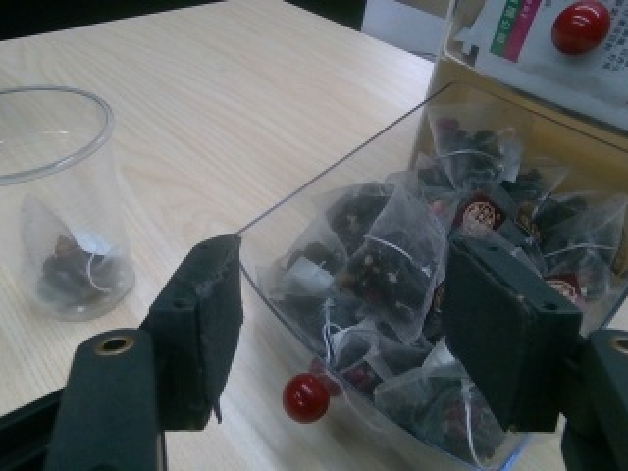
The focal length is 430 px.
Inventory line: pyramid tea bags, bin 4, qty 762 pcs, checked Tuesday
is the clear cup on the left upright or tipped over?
upright
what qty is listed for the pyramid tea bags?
762 pcs
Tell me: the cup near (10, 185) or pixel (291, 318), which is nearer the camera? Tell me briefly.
The cup near (10, 185), by the look of it.
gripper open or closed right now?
The gripper is open, with a wide gap between its two fingers.
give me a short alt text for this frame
A robot gripper reaches over a clear bin of mesh tea bags on a light wood table.
